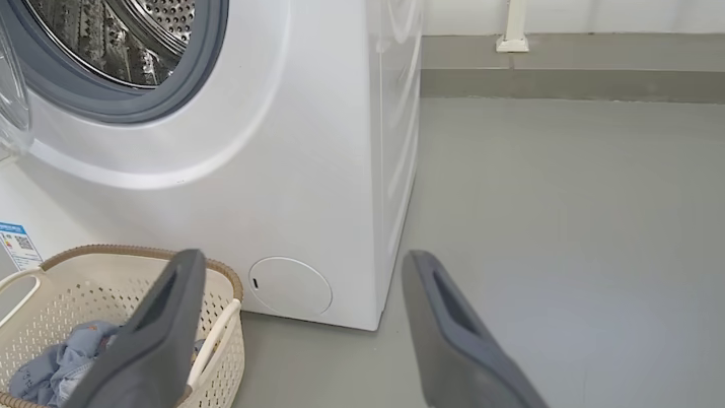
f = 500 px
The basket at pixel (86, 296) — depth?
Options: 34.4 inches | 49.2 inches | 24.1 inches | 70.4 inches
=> 24.1 inches
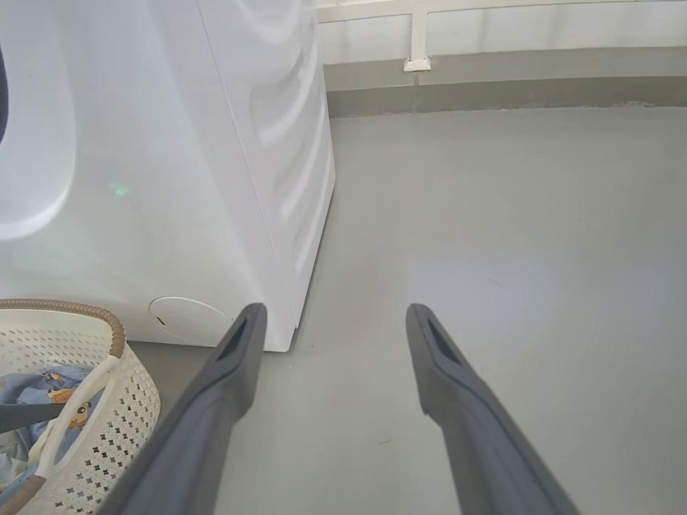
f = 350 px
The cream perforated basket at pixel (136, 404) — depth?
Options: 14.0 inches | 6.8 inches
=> 14.0 inches
